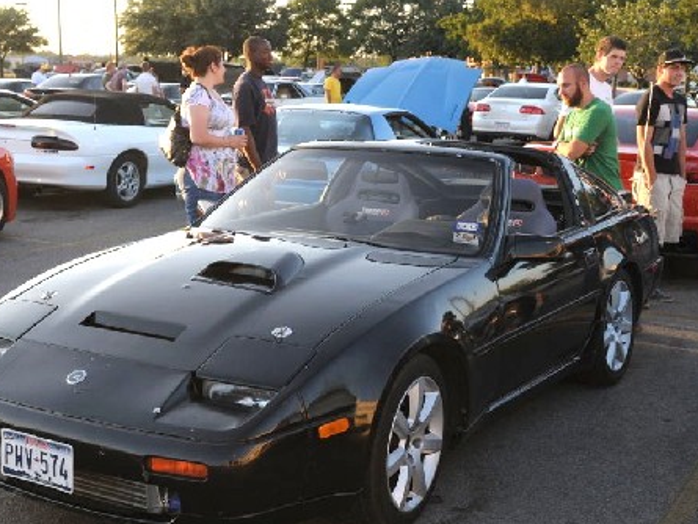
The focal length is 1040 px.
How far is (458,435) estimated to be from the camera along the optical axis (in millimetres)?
4063

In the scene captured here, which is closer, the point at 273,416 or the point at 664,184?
the point at 273,416

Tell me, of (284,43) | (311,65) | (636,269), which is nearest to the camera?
(636,269)

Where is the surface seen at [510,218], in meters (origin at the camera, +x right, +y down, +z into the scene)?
(0.71, -0.19, 4.61)

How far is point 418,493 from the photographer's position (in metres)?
3.81

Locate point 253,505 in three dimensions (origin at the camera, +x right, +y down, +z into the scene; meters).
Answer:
(-0.29, 0.75, 3.18)

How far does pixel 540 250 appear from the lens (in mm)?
4439

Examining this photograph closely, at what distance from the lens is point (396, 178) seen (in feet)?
15.8

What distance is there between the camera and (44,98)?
12.8 m

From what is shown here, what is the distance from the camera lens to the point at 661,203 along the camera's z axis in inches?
313

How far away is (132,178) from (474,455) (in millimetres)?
9044

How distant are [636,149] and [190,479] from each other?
6.65m

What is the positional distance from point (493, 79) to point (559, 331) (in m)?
36.6

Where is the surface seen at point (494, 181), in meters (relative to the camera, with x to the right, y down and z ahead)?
(0.65, -0.36, 4.70)

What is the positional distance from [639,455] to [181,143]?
3.79m

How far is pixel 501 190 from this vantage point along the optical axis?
466 centimetres

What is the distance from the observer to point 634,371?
6.07m

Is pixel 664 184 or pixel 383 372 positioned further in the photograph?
pixel 664 184

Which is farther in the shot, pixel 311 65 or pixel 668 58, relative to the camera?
pixel 311 65

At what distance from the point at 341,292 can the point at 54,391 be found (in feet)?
3.56

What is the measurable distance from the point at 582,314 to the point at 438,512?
161 cm

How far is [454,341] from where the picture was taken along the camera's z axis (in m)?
3.89

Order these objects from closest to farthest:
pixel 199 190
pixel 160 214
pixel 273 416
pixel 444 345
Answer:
pixel 273 416 < pixel 444 345 < pixel 199 190 < pixel 160 214
